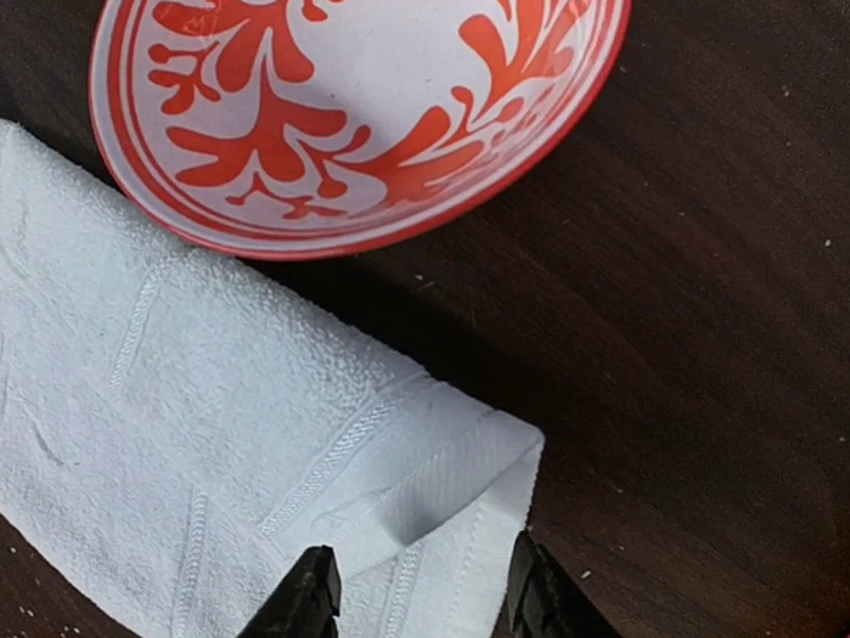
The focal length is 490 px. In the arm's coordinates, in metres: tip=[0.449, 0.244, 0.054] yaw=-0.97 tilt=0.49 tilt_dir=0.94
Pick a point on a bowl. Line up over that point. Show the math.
Bowl: pixel (287, 112)
Spot straight below the gripper: (437, 538)
Error right in the picture ~ -0.038 m
Error up in the picture ~ 0.109 m
Picture right, in the arm's axes = (cos(yaw), sin(yaw)) = (cos(-0.97), sin(-0.97)) = (0.565, -0.825)
Picture up, in the arm's axes = (-sin(yaw), cos(yaw)) = (0.825, 0.565)
Move = error right * picture right + error up * picture up = -0.038 * (0.565, -0.825) + 0.109 * (0.825, 0.565) = (0.068, 0.093) m
Goal = tip + move = (0.449, 0.244) + (0.068, 0.093) = (0.517, 0.337) m
Distance to move = sqrt(0.068**2 + 0.093**2) = 0.115 m
Lined up to begin with (within 0.02 m)? 0.115 >= 0.02, so no
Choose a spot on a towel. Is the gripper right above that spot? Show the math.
Towel: pixel (175, 426)
Spot straight below the gripper: (437, 538)
Error right in the picture ~ -0.087 m
Error up in the picture ~ 0.021 m
Picture right, in the arm's axes = (cos(yaw), sin(yaw)) = (cos(-0.97), sin(-0.97)) = (0.565, -0.825)
Picture up, in the arm's axes = (-sin(yaw), cos(yaw)) = (0.825, 0.565)
Move = error right * picture right + error up * picture up = -0.087 * (0.565, -0.825) + 0.021 * (0.825, 0.565) = (-0.032, 0.084) m
Goal = tip + move = (0.449, 0.244) + (-0.032, 0.084) = (0.417, 0.328) m
Distance to move = sqrt((-0.032)**2 + 0.084**2) = 0.090 m
Lined up (within 0.02 m)? 0.090 >= 0.02, so no
